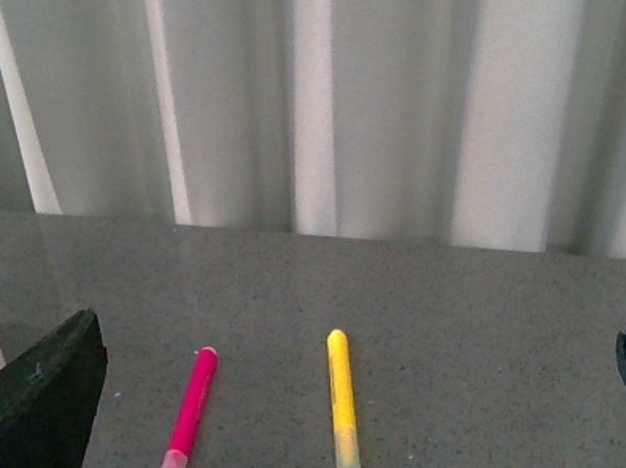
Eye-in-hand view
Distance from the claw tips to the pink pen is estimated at 36cm.
